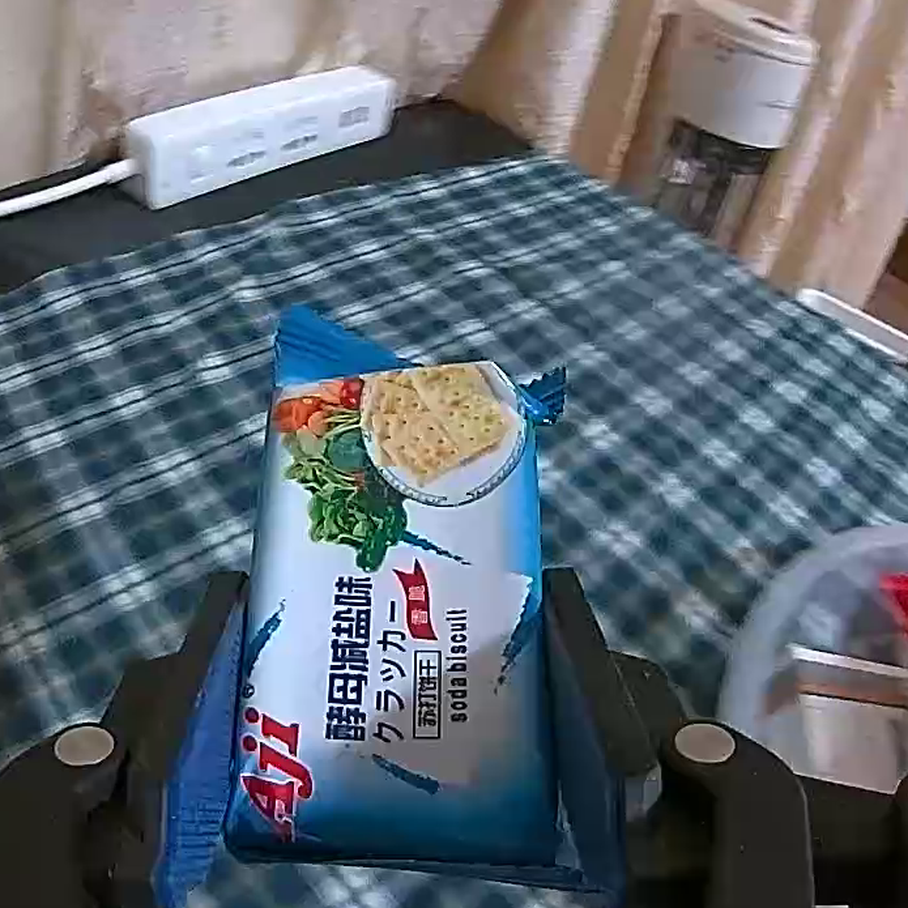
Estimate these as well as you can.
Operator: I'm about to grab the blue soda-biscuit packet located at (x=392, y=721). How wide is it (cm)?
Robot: Roughly 4 centimeters
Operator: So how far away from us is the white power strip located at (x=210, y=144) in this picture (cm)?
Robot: Roughly 43 centimeters
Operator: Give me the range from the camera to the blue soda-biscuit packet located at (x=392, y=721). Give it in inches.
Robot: Roughly 4 inches
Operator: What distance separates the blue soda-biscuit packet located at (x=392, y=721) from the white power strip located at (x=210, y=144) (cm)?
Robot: Roughly 39 centimeters
